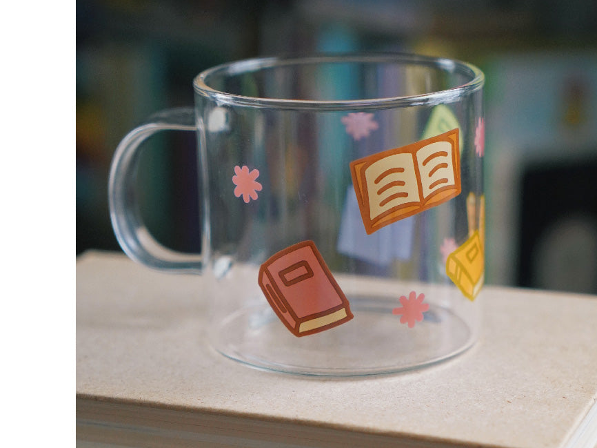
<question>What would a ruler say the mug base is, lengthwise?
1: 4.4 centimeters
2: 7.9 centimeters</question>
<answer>2</answer>
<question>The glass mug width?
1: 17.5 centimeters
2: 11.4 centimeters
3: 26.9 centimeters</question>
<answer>2</answer>
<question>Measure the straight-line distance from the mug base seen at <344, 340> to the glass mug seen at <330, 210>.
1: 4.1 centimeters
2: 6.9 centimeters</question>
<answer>1</answer>
